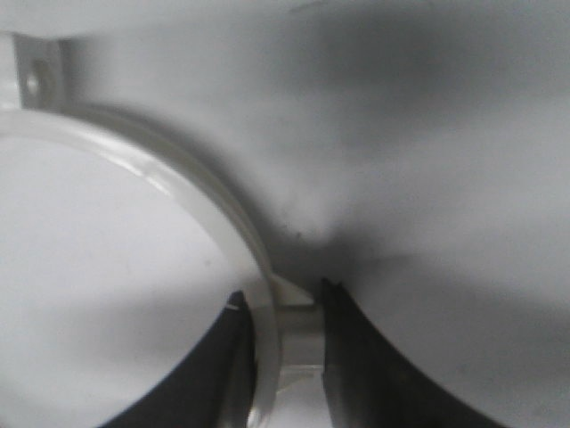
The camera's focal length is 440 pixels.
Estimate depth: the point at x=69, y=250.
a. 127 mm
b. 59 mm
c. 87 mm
a.
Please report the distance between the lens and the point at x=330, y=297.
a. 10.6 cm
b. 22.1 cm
a.
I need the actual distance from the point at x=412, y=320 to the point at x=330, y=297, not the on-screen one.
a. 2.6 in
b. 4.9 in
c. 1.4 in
c.
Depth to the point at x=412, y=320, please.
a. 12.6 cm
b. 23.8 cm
a.
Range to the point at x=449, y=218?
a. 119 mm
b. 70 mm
a.
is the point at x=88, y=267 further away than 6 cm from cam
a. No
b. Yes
b.
